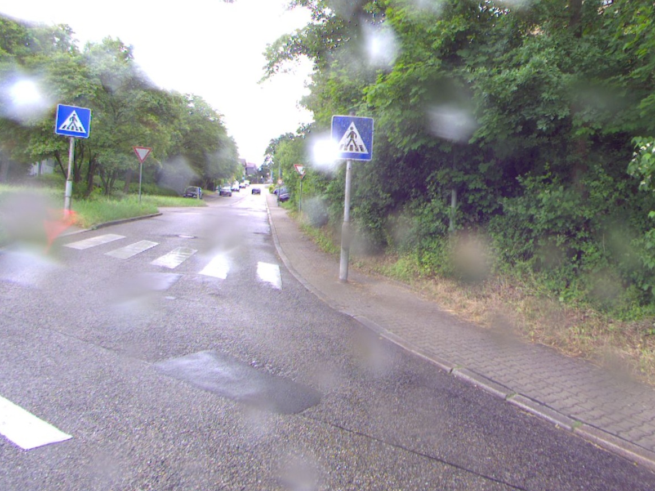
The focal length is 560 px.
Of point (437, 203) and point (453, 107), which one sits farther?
point (437, 203)

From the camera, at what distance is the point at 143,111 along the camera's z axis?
75.2 feet

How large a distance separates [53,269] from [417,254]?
250 inches

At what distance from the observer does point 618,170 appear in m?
9.05

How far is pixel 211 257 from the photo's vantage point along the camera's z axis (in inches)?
531

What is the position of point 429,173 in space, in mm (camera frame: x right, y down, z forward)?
(2241, -1519, 11948)

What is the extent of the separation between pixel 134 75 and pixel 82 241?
28.8 feet

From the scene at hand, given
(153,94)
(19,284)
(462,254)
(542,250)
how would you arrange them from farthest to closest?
(153,94)
(462,254)
(542,250)
(19,284)

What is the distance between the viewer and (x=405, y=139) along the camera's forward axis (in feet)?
32.2

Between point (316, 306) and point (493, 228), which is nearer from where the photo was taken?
point (316, 306)

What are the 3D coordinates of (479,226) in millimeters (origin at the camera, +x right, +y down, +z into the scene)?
(2984, -349, 10575)

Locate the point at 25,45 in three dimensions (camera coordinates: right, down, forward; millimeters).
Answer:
(-22640, -14711, 45687)

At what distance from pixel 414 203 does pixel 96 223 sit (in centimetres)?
1016

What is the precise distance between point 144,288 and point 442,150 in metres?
5.47

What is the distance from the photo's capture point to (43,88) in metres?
18.7

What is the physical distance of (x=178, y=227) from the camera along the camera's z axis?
71.3 feet

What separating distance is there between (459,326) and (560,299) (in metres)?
1.81

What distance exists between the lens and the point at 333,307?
28.9ft

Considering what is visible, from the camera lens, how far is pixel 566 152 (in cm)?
950

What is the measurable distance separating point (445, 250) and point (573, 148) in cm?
299

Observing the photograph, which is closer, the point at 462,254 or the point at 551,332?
the point at 551,332

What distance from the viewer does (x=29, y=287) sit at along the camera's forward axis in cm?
809

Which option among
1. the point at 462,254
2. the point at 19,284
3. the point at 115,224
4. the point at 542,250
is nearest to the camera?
the point at 19,284
